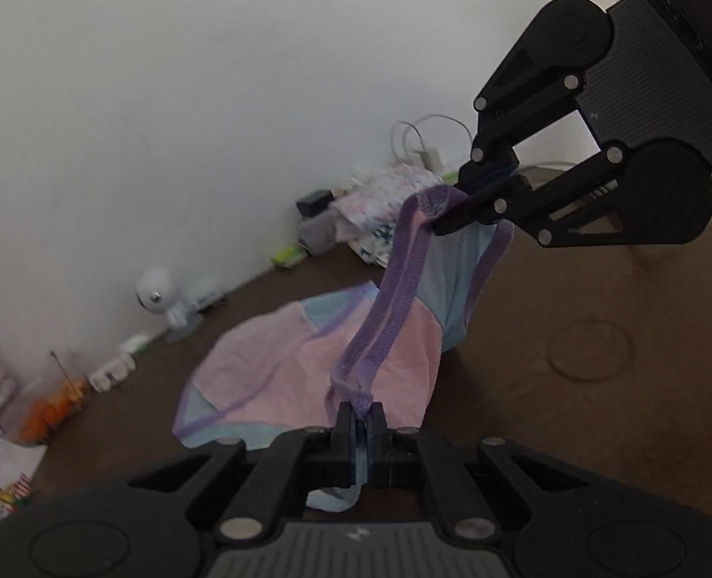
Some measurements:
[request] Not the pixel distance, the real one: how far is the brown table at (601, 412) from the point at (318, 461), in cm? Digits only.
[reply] 22.0
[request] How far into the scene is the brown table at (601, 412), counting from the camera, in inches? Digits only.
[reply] 8.8
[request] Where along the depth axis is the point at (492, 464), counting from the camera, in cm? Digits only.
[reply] 8.1
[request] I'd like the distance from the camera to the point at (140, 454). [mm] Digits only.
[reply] 406
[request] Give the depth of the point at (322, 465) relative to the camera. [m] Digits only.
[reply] 0.097
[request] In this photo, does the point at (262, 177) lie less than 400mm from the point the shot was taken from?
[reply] no
